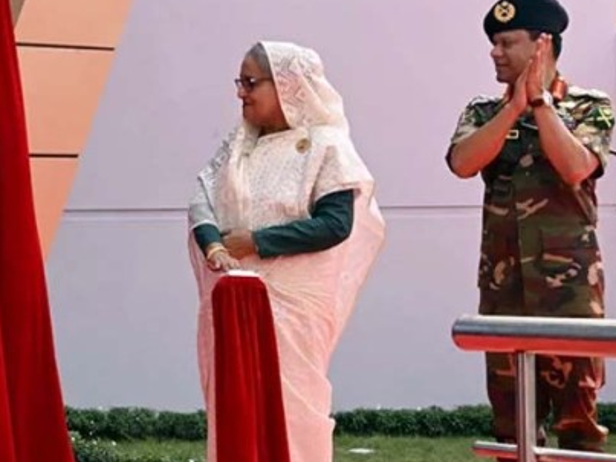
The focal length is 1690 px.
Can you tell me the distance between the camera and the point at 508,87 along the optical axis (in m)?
4.81

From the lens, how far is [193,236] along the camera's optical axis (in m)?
4.77

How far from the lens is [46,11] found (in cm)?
662

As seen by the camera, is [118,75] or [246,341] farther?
[118,75]

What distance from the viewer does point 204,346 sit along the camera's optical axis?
15.4 feet

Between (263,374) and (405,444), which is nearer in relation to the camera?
(263,374)

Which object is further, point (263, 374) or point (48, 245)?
point (48, 245)

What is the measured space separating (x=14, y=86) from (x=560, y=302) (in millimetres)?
2045

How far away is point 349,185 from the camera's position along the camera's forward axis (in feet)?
15.4

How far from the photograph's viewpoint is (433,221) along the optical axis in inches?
388

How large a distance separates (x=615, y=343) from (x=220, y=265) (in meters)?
2.22

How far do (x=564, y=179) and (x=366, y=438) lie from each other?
454 centimetres

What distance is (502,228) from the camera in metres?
4.86

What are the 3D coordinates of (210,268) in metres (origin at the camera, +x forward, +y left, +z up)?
(4.65, 0.27, -0.10)

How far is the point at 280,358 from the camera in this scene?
461 centimetres

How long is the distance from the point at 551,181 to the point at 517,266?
26cm

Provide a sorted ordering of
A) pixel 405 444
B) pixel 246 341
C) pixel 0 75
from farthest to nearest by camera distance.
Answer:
pixel 405 444, pixel 0 75, pixel 246 341

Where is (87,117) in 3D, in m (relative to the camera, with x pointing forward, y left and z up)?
(6.82, 0.89, 0.46)

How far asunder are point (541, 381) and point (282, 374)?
755mm

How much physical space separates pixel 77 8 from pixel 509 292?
2.60 meters

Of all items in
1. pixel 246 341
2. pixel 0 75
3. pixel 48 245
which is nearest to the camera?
pixel 246 341

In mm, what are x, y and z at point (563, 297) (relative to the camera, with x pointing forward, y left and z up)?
(4723, -701, -183)

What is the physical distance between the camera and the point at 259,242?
15.1 feet
